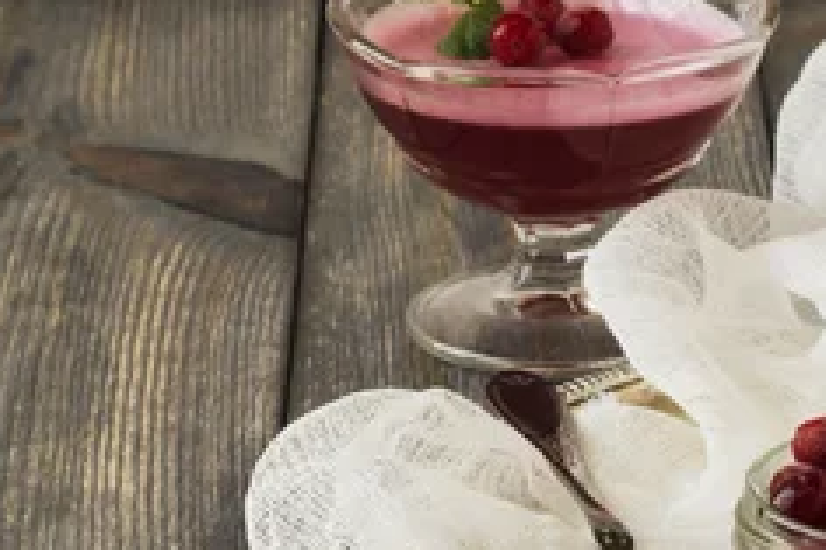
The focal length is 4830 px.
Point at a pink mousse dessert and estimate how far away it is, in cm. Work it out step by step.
Location: (561, 99)
Opposite edges: (376, 113), (747, 82)
Apparent size = √((747 - 376)² + (113 - 82)²) = 372 px
Actual size ≈ 9.6 cm
Depth = focal length · actual size / apparent size = 4830 · 9.6 / 372 = 124.6 cm
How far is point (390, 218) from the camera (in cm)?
136.0
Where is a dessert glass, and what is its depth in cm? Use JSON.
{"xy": [558, 124], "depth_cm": 123.5}
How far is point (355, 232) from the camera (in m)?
1.351
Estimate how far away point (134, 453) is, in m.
1.194
